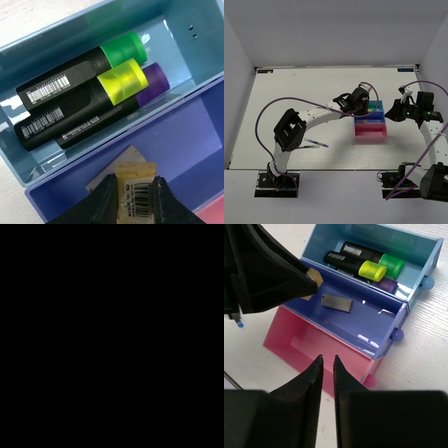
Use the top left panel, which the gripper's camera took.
The yellow-capped highlighter located at (123, 80) lies roughly 9 cm from the fingertips.
Measured left/right from the fingertips, the dark blue tray located at (220, 150) sits 8 cm to the right.
The fingertips would draw level with the dark blue tray located at (220, 150) after a forward move of 9 cm.
